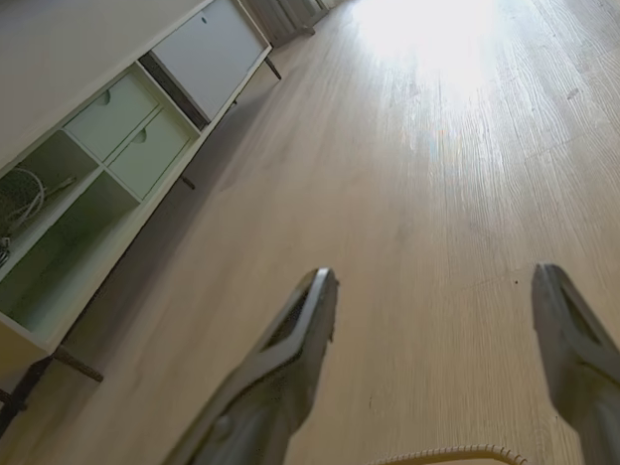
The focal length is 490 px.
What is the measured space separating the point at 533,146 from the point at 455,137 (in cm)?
25.2

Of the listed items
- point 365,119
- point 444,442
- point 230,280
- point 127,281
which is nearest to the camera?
point 444,442

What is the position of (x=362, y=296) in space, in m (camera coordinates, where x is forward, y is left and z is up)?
(0.963, -0.102, -0.125)

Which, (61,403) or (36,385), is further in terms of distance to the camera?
(36,385)

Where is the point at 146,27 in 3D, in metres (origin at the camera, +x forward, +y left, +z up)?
(2.482, 0.753, 0.971)

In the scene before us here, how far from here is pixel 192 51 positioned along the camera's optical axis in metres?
2.066

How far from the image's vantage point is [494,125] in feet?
3.583

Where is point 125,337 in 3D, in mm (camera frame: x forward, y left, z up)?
(1503, 484, -282)

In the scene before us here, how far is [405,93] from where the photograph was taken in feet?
5.068

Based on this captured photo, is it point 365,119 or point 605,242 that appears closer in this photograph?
point 605,242

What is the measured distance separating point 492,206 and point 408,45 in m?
1.215

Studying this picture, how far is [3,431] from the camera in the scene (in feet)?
5.105

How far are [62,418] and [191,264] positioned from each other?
48.2cm

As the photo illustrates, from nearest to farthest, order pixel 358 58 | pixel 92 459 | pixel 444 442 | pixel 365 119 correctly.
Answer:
pixel 444 442, pixel 92 459, pixel 365 119, pixel 358 58

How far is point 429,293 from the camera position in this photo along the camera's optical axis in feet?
2.790

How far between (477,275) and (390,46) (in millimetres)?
1487

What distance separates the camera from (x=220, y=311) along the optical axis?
1.277m

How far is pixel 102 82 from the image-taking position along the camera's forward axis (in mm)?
1653

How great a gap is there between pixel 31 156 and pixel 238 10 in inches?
52.58

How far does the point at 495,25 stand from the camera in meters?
1.507

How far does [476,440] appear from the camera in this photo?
1.996 feet

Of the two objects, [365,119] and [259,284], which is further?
[365,119]

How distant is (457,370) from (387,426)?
0.424ft
